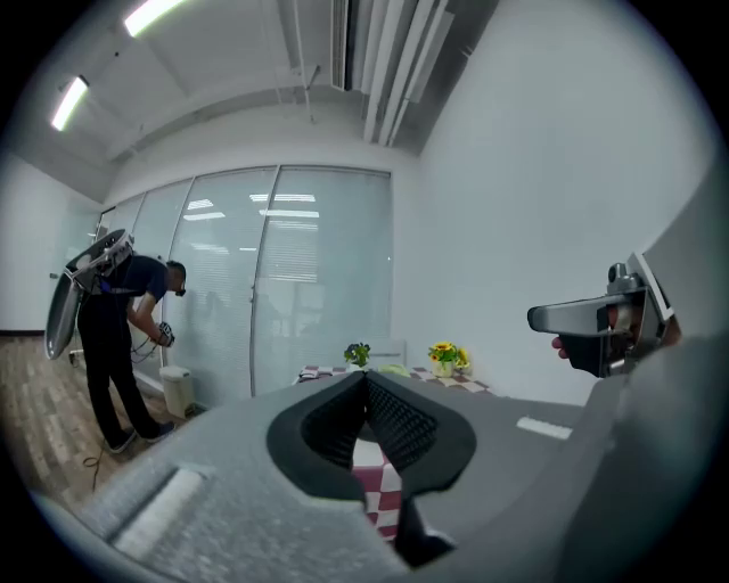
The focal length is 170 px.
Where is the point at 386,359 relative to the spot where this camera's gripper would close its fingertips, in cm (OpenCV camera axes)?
(15.4, 46.2, 110.1)

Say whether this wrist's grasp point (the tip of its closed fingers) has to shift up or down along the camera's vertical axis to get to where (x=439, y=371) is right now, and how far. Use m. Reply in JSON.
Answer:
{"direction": "down", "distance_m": 0.326}

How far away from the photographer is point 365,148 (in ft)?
4.644

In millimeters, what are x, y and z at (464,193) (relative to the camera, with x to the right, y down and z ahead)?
(571, -557, 832)

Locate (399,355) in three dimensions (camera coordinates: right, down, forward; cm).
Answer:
(25.8, 49.6, 122.5)

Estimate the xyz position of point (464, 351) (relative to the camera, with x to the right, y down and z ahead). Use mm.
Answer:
(471, 293, 724)

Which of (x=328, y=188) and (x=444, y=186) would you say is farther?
(x=328, y=188)

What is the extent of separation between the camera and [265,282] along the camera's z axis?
1.228 meters

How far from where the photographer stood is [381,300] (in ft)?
4.312

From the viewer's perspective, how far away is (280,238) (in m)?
1.271

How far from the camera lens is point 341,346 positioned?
1249mm

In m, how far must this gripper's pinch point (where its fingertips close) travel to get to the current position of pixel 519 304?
0.667

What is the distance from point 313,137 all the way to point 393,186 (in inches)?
38.99

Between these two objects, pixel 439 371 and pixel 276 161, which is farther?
pixel 276 161

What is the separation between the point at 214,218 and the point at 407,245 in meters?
1.748

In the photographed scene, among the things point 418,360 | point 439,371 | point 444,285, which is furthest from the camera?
point 418,360

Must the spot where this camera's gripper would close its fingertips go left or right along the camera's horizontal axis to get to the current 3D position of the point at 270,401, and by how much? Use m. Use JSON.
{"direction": "left", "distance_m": 0.051}

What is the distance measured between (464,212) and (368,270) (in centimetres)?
77.2

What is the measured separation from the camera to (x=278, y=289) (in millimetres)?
1235

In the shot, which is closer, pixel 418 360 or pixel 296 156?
pixel 418 360

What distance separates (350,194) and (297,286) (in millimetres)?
897

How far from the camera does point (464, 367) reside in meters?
0.691

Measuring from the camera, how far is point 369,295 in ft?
4.288

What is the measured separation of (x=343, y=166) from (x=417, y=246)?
98.8 centimetres

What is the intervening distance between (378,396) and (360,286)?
48.17 inches

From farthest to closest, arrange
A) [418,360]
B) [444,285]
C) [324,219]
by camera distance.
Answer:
[324,219] > [418,360] > [444,285]

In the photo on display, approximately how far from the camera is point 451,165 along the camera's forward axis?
939 mm
